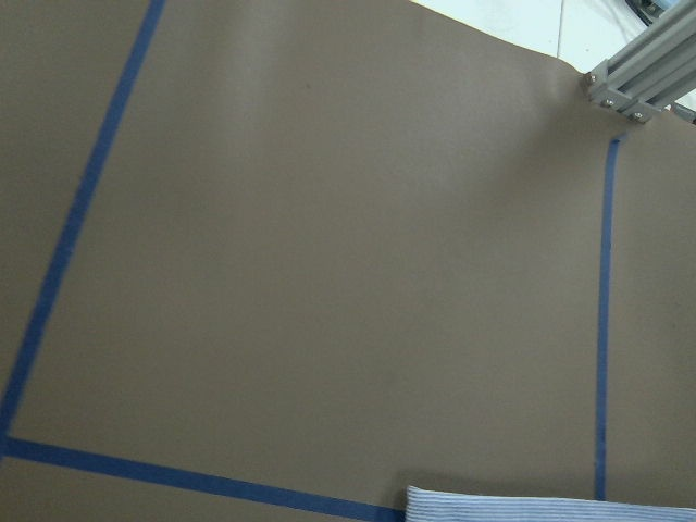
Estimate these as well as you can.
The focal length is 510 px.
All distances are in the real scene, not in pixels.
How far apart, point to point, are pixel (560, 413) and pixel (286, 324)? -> 21.5 cm
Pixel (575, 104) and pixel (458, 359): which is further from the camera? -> Pixel (575, 104)
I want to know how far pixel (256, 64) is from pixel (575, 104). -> 28.5 cm
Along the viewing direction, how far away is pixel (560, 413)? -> 37.6 cm
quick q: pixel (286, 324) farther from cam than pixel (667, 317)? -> No
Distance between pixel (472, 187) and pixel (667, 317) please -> 20.2 cm
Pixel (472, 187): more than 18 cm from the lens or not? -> Yes
